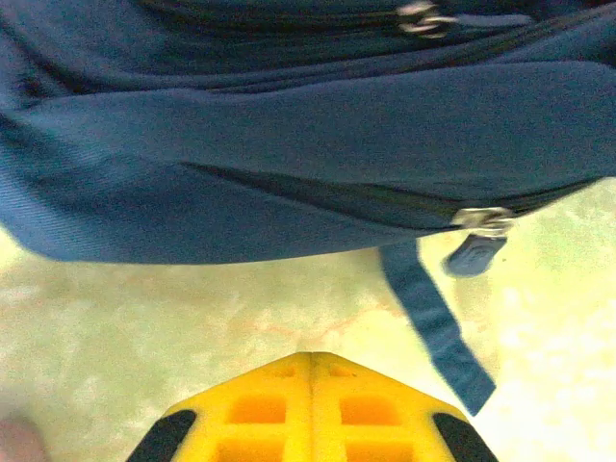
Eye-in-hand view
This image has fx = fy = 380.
Is the point at column 454, row 364 at less than 50 centimeters from the camera?

Yes.

Is the loose strap at column 433, row 326 at less than 10 centimeters from the camera?

No.

Is the point at column 535, row 320 at less than 12 centimeters from the camera?

No.

Is the point at column 535, row 438 at less than 12 centimeters from the camera?

No.

Is the student bag at column 289, row 143 at less than 20 centimeters from the camera?

Yes.

